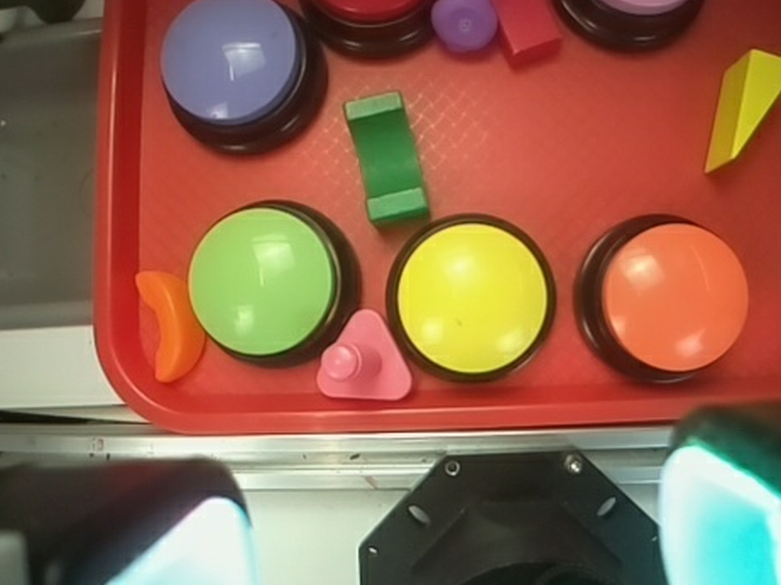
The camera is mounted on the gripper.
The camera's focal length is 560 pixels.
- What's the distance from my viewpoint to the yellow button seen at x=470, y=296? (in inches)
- Approx. 10.7 in.
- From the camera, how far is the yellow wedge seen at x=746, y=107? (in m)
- Approx. 0.283 m.
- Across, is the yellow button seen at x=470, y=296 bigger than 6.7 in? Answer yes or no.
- No.
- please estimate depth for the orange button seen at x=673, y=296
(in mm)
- Approx. 270 mm.
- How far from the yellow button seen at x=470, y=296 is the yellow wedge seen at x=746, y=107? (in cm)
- Approx. 17.4 cm.
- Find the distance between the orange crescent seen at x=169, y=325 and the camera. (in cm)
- Approx. 29.2 cm.
